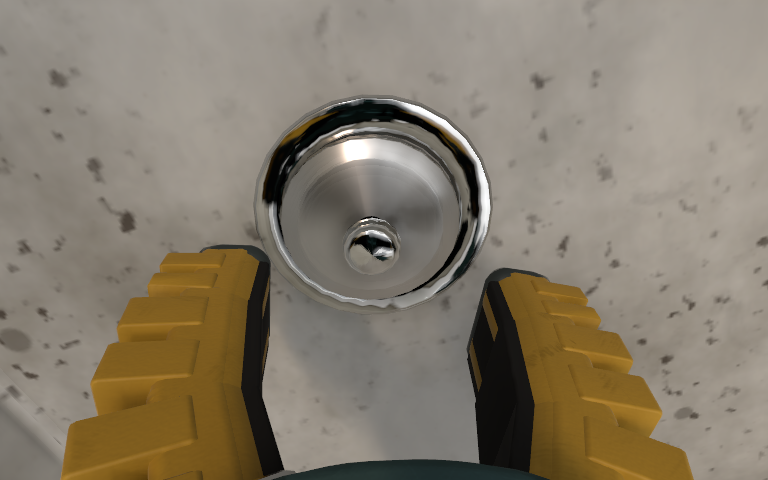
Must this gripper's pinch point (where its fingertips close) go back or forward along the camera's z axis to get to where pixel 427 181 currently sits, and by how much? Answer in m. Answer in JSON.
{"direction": "forward", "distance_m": 0.038}

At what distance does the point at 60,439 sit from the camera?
0.213 metres

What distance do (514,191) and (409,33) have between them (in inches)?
2.70

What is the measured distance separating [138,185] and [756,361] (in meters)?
0.287

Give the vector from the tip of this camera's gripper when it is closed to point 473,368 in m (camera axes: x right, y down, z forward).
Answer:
(0.027, 0.013, 0.005)

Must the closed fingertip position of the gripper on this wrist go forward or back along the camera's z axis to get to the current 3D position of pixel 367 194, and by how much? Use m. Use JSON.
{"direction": "forward", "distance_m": 0.038}

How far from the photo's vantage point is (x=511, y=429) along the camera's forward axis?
0.075 m

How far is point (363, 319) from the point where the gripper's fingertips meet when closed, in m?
0.074

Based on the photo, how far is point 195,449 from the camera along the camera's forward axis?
6.0cm

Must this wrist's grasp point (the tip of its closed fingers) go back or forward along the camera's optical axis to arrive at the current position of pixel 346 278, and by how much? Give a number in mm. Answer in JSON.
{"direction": "forward", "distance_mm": 55}

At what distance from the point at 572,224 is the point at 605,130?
0.037 meters

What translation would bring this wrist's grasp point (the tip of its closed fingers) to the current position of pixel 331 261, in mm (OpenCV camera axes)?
(-18, -15, 51)

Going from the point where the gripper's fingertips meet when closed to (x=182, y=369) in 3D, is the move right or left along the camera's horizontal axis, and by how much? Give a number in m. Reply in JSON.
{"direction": "left", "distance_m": 0.031}

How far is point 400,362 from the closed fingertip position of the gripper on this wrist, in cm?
9.2

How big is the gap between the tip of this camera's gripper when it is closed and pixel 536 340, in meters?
0.042

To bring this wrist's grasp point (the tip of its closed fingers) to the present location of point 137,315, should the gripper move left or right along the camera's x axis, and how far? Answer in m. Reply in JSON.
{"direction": "left", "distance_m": 0.044}

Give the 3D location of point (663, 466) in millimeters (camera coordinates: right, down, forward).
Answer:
(43, 35, 66)

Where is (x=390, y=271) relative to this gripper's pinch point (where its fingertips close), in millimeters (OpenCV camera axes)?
(5, -11, 54)

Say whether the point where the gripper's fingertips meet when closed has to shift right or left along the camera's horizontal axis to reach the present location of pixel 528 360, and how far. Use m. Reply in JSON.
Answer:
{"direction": "right", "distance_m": 0.032}

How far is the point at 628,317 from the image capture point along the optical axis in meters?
0.195
